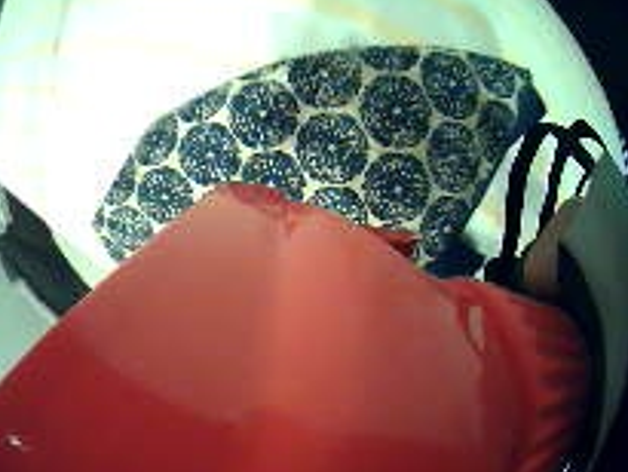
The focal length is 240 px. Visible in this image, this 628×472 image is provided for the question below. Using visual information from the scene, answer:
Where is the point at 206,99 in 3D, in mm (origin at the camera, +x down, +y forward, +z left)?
(-84, 121, 57)

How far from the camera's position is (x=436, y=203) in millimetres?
139

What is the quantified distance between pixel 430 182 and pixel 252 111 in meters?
0.106

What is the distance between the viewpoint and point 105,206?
0.440ft

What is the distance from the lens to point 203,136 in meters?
0.127

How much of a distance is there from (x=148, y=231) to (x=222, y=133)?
0.091 m

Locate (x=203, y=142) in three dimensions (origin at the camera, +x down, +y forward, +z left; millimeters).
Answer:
(-59, 128, 62)

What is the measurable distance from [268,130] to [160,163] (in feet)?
0.240

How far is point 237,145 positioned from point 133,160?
76mm

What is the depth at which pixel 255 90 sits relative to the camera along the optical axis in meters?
0.120

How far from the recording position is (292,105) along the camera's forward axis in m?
0.124

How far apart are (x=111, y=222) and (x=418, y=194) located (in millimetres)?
214

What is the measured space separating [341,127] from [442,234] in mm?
87

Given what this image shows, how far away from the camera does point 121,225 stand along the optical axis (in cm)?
14.2

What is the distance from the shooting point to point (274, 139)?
0.130 m

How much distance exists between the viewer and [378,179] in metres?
0.136

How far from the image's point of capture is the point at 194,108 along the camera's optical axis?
0.400 ft

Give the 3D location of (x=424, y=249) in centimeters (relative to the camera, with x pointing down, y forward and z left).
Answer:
(0.7, 15.1, -7.0)
